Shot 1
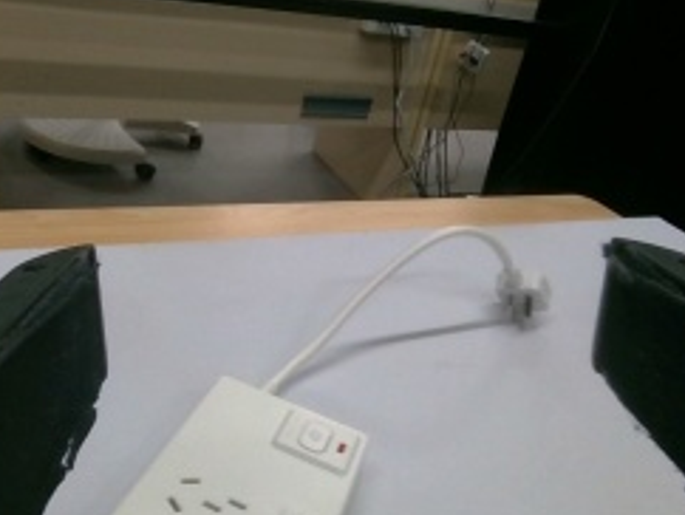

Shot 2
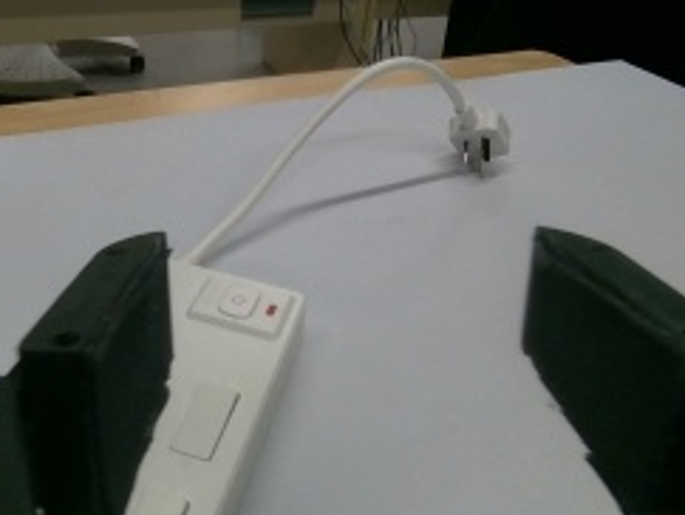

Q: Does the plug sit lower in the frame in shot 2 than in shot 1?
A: no
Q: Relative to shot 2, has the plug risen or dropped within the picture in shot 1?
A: dropped
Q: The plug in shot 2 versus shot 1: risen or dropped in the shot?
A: risen
